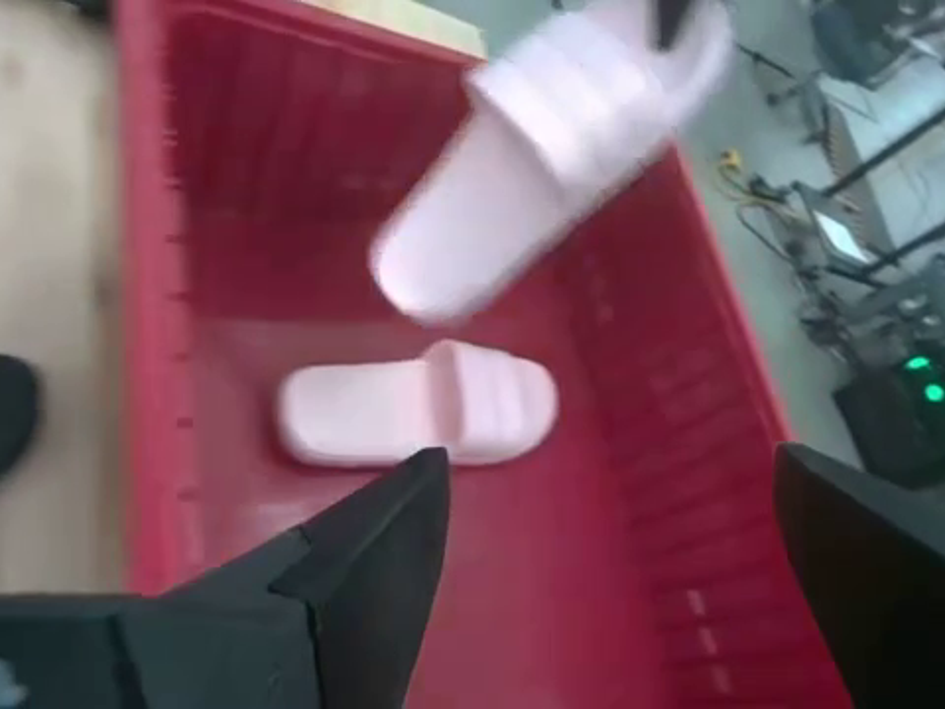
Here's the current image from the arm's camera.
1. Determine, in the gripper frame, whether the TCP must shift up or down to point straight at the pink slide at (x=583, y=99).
In the gripper's frame, pointing straight at the pink slide at (x=583, y=99) requires the gripper to move up.
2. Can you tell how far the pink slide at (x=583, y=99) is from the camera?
The camera is 34.2 cm from the pink slide at (x=583, y=99).
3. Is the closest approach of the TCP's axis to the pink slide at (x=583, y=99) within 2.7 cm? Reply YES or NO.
NO
